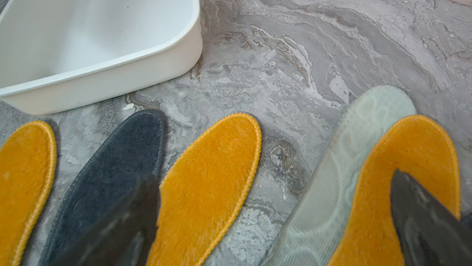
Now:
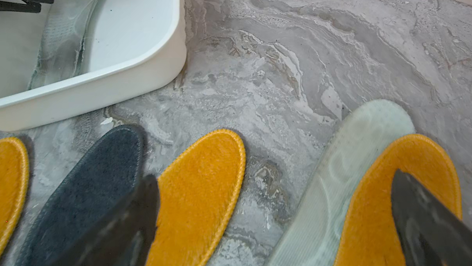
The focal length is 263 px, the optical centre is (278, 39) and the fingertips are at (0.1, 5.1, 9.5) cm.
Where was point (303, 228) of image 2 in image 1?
[317, 197]
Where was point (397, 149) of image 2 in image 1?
[401, 127]
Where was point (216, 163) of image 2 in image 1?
[234, 142]
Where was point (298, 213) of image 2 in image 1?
[311, 185]
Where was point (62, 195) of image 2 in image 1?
[90, 172]
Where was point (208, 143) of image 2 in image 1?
[226, 124]
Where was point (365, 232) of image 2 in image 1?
[374, 198]
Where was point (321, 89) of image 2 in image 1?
[329, 77]
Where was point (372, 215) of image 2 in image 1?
[380, 183]
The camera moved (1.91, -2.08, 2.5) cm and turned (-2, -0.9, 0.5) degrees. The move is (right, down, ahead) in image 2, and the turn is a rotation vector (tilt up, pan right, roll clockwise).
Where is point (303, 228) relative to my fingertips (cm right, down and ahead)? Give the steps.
In image 1: (317, 197)
Lens distortion: small
With the camera's turn undone = (317, 197) rotated by (2, 0.9, -0.5) degrees = (322, 185)
Disparity in y = 185 - 228 = -43 px
Pixels from centre = 185 - 39 = 146 px
Depth = (focal length × move down - pixels from centre × move ahead) / disparity = (263 × (-2.08) - 146 × 2.5) / (-43) = (-547.04 - 365) / (-43) = -912.04 / (-43) = 21.2 cm
Right of the camera ≈ 2.0 cm
Down from the camera ≈ 14.2 cm
From the fingertips = (right, down, depth) - fingertips = (2.0, 14.2, 21.2) - (0.1, 5.1, 9.5) = (1.9, 9.1, 11.7) cm
Is that point where the fingertips would close? no
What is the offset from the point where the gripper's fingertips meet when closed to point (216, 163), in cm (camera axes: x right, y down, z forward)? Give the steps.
In image 1: (234, 142)
Lens distortion: small
With the camera's turn undone = (234, 142) rotated by (2, 0.9, -0.5) degrees = (240, 132)
Disparity in y = 132 - 163 = -31 px
Pixels from centre = 132 - 39 = 93 px
Depth = (focal length × move down - pixels from centre × move ahead) / disparity = (263 × (-2.08) - 93 × 2.5) / (-31) = (-547.04 - 232.5) / (-31) = -779.54 / (-31) = 25.1 cm
Right of the camera ≈ -6.0 cm
Down from the camera ≈ 11.0 cm
From the fingertips = (right, down, depth) - fingertips = (-6.0, 11.0, 25.1) - (0.1, 5.1, 9.5) = (-6.1, 5.9, 15.6) cm
Is that point where the fingertips would close? no
